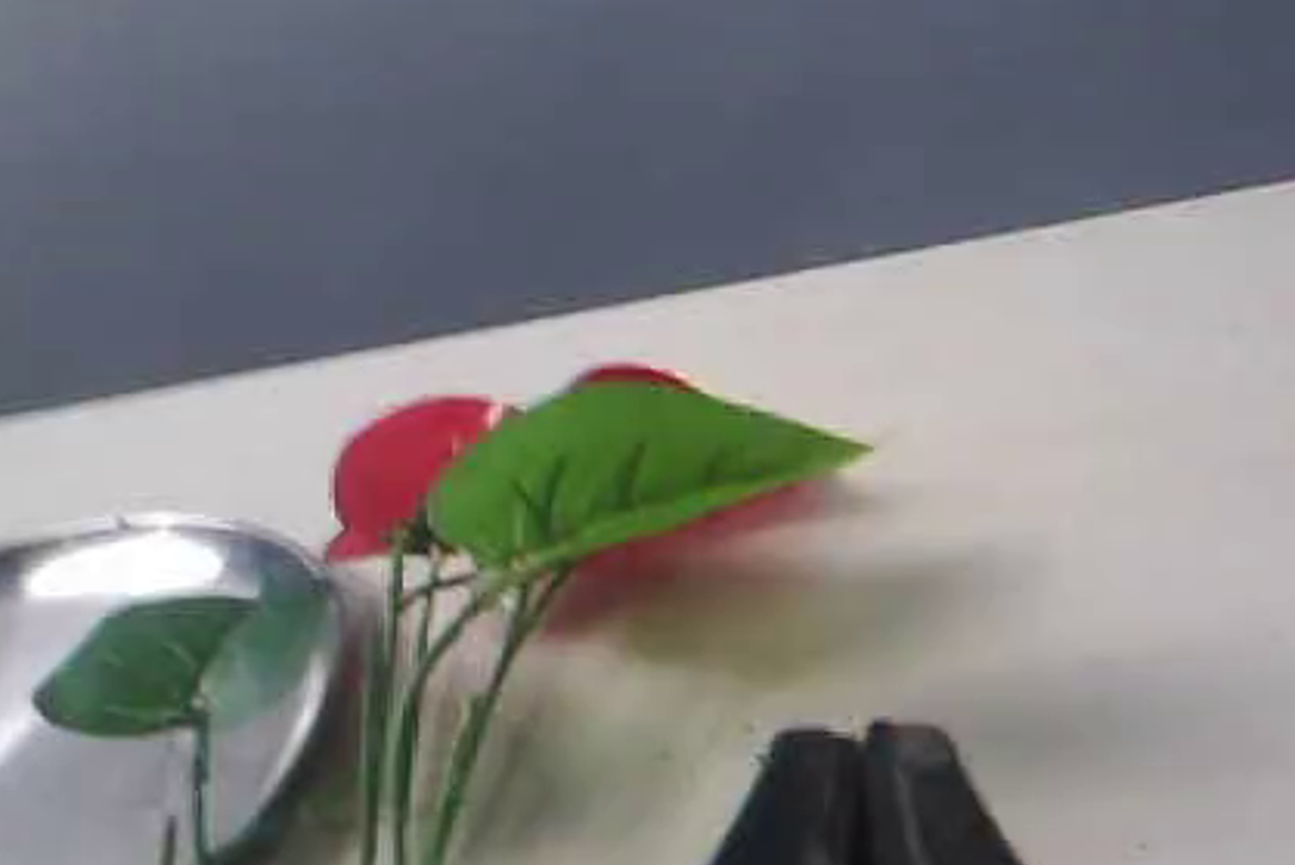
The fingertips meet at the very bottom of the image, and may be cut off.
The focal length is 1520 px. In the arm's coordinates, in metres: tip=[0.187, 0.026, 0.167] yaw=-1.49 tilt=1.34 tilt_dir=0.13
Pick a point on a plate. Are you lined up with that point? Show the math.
Plate: pixel (23, 789)
Where the gripper would land, going straight down: below the picture
Offset right in the picture ~ -0.296 m
Offset up in the picture ~ 0.246 m
Picture right, in the arm's axes = (cos(yaw), sin(yaw)) = (cos(-1.49), sin(-1.49)) = (0.081, -0.997)
Picture up, in the arm's axes = (-sin(yaw), cos(yaw)) = (0.997, 0.081)
Move = offset right * picture right + offset up * picture up = -0.296 * (0.081, -0.997) + 0.246 * (0.997, 0.081) = (0.221, 0.315) m
Target = tip + move = (0.187, 0.026) + (0.221, 0.315) = (0.408, 0.341) m
Length of the move = sqrt(0.221**2 + 0.315**2) = 0.385 m
Lined up (within 0.02 m)? 0.385 >= 0.02, so no
